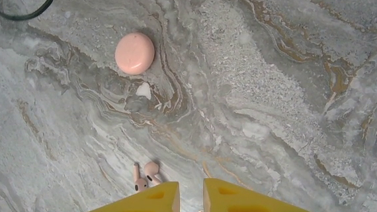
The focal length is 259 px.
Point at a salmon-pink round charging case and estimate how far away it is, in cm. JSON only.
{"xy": [134, 53], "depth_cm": 28.9}
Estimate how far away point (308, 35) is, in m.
0.237
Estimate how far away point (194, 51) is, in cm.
28.3
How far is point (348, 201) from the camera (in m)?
0.210
